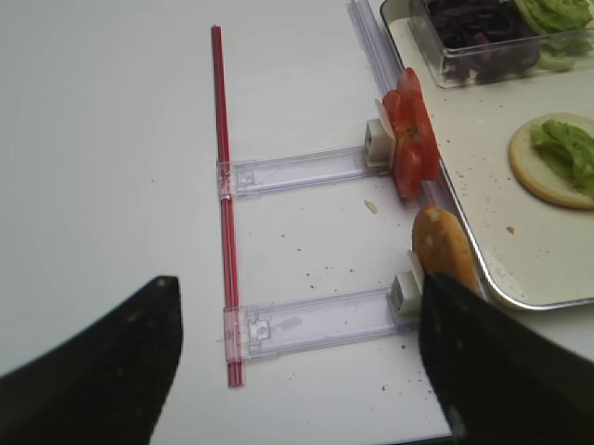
Euclidean distance the spot at pixel (122, 199) to the spot at pixel (32, 322) (mm) = 118
distance camera to the spot at pixel (408, 49) (mm) = 487
the spot at pixel (32, 322) camera distance (mm) = 347
the spot at pixel (412, 276) depth value (mm) = 298
Euclidean the spot at pixel (412, 276)–the spot at pixel (449, 26) (mm) = 293
the spot at pixel (122, 199) depth (mm) = 404
the spot at pixel (408, 49) → the spot at pixel (159, 364) length (mm) = 456
